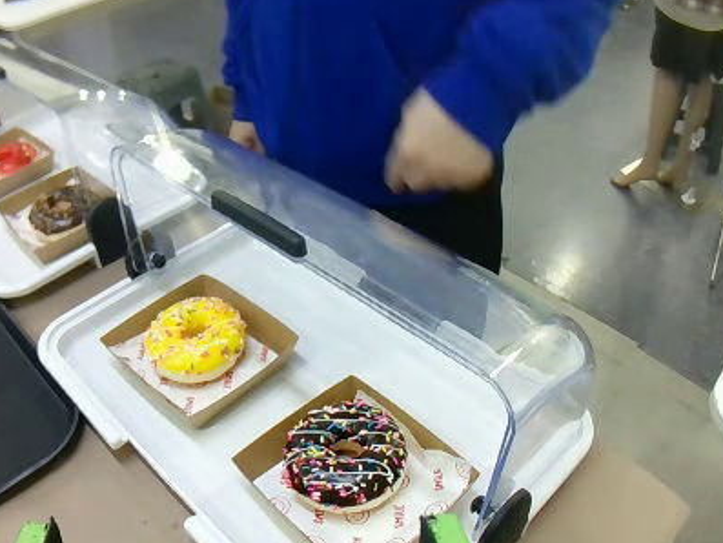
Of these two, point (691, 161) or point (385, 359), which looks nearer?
point (385, 359)

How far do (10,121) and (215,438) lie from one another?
75.2 centimetres

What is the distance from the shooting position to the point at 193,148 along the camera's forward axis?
544mm

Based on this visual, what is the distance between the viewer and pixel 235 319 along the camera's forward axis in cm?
58.5

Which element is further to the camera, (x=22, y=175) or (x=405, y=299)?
(x=22, y=175)

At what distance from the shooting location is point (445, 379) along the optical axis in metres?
0.576

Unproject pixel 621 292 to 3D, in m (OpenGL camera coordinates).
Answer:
(0.814, -0.054, -1.948)

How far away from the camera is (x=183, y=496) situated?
462mm

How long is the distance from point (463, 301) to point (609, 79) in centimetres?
328.2

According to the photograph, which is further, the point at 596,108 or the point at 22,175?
the point at 596,108

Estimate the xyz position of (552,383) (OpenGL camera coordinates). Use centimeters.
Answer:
(11.2, -6.3, -36.9)

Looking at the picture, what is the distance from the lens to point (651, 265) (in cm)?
205.8

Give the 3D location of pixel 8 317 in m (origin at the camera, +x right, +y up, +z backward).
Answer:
(-0.377, -0.045, -0.632)

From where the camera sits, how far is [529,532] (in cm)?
46.5

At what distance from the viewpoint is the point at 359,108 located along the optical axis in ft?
2.332

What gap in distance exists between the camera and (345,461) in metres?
0.466

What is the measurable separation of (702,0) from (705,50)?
23.1cm

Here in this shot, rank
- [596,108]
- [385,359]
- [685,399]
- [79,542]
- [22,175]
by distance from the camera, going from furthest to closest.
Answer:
[596,108] → [685,399] → [22,175] → [385,359] → [79,542]

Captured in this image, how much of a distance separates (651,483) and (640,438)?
1.113 metres

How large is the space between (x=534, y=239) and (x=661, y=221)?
53.8 centimetres

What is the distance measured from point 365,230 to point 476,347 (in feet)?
0.405

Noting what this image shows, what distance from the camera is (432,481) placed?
476 millimetres

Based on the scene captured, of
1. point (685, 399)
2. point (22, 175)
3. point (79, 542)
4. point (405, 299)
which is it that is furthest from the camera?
point (685, 399)
